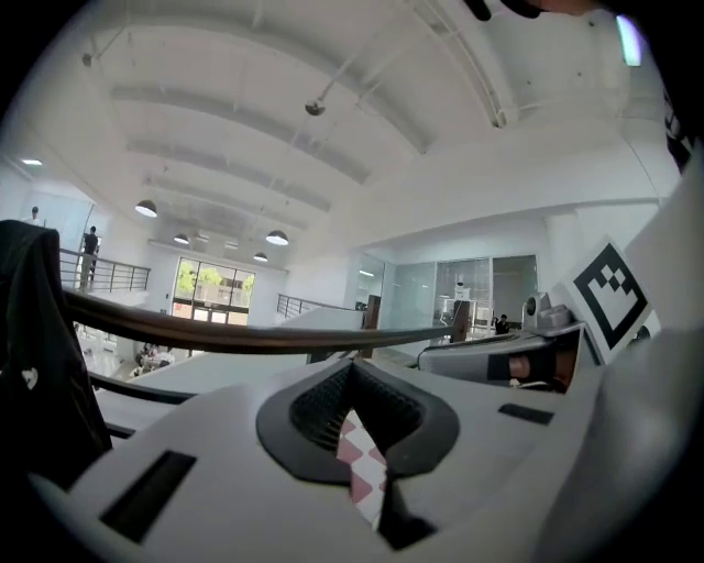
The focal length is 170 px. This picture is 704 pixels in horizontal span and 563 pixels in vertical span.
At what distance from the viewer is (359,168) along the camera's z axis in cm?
296.7

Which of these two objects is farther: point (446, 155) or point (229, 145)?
point (229, 145)

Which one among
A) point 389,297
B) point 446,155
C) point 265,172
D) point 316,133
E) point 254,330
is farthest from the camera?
point 389,297

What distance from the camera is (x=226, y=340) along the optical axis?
13.96 inches

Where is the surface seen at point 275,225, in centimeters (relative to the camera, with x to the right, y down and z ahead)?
(-244.6, -177.2, 505.0)

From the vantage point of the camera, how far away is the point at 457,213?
5.511 ft

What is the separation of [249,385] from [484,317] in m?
4.04

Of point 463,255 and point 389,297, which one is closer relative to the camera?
point 463,255

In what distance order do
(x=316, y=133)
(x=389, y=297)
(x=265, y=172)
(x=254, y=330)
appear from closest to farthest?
(x=254, y=330)
(x=316, y=133)
(x=265, y=172)
(x=389, y=297)

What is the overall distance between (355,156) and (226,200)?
3740mm

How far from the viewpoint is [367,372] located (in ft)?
0.28

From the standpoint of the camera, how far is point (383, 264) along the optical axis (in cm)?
445.5

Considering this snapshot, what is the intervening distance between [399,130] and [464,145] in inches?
35.96

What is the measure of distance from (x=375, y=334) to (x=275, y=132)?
3.33m

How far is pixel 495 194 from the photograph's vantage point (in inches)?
51.77

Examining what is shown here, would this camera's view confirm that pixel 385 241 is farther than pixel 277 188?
No

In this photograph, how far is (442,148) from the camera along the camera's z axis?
1.87 meters

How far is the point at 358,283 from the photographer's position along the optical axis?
12.069 feet

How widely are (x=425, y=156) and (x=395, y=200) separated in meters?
0.86

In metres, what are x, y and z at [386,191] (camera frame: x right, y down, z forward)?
(0.661, -1.589, 2.752)

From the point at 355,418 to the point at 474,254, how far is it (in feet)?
12.42

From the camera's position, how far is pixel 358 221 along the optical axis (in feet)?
10.93

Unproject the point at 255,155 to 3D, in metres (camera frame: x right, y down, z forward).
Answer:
(-1.898, -2.510, 2.614)
